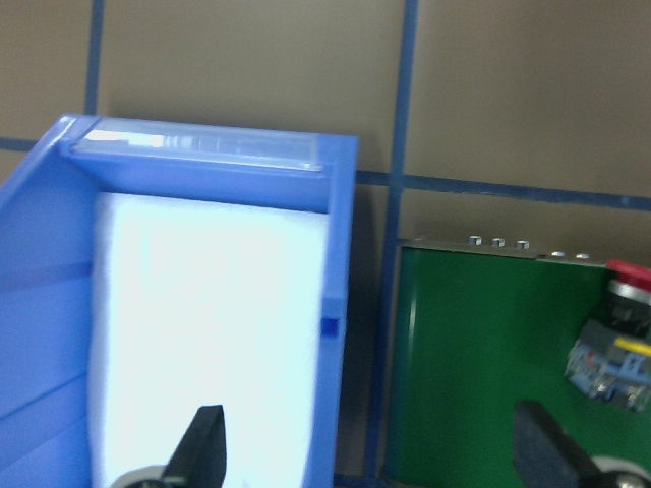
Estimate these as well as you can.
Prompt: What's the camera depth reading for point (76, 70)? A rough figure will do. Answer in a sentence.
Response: From the lens, point (76, 70) is about 15 inches away.

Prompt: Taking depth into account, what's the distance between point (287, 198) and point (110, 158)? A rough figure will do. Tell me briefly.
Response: Straight-line distance, point (287, 198) to point (110, 158): 5 inches.

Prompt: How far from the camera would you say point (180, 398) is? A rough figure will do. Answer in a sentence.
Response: Point (180, 398) is at a depth of 14 inches.

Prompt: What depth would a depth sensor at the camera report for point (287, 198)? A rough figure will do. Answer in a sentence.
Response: Point (287, 198) has a depth from the camera of 13 inches.

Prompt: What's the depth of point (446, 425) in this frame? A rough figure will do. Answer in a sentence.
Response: The camera is separated from point (446, 425) by 12 inches.

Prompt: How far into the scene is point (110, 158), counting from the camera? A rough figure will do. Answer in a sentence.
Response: From the lens, point (110, 158) is about 12 inches away.

